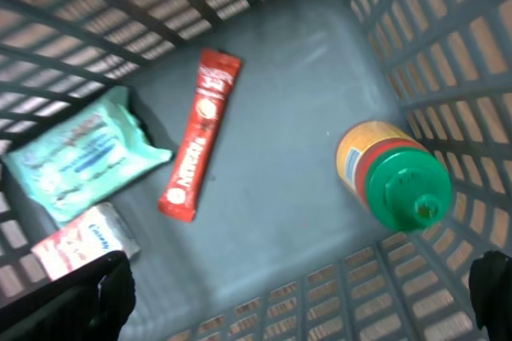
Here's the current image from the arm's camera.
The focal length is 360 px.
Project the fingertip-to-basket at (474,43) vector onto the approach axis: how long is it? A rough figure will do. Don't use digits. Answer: Four inches
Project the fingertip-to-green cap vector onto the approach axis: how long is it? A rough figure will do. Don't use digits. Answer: Three inches
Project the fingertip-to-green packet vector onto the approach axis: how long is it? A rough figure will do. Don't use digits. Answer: Eight inches
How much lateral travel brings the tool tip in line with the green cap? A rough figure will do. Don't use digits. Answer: Two inches to the right
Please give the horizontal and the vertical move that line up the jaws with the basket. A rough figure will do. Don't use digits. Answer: Three inches to the right, two inches up
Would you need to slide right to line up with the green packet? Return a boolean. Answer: False
